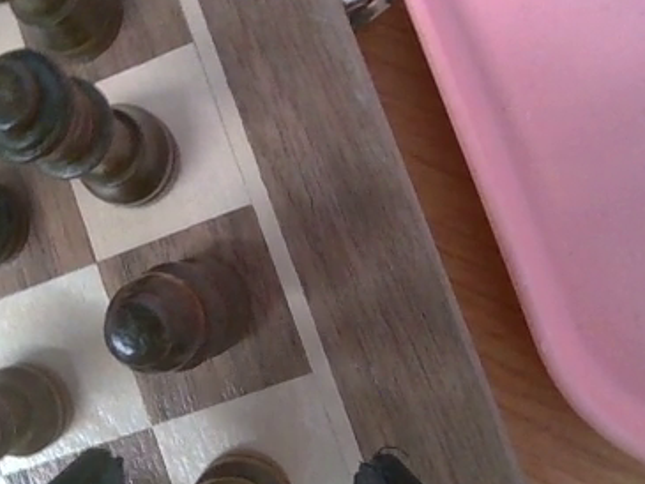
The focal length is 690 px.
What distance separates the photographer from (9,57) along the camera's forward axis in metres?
0.075

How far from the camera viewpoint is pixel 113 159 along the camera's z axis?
0.099 metres

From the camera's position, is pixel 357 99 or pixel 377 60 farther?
pixel 377 60

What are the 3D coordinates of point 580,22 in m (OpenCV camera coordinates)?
(0.049, -0.042, 0.139)

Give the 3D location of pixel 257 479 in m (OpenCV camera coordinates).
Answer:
(-0.011, 0.039, 0.113)

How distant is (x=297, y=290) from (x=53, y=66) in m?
0.057

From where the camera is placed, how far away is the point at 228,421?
0.118 meters

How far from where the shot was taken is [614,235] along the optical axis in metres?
0.137

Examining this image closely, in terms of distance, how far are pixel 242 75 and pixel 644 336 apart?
88 millimetres

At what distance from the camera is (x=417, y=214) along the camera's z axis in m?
0.118

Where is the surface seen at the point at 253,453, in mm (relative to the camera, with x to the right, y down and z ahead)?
(-12, 36, 118)

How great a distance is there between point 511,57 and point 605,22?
0.018 metres

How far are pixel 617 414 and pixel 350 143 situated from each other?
0.218ft

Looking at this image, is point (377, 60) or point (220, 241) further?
point (377, 60)

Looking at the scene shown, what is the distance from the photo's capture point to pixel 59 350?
0.120 meters

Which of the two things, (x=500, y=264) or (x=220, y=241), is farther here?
(x=500, y=264)

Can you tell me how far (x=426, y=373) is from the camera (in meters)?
0.117

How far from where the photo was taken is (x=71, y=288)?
0.120m

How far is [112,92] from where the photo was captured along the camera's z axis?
4.77 inches

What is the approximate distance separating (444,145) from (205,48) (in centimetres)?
5.2

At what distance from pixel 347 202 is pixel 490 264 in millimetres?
38
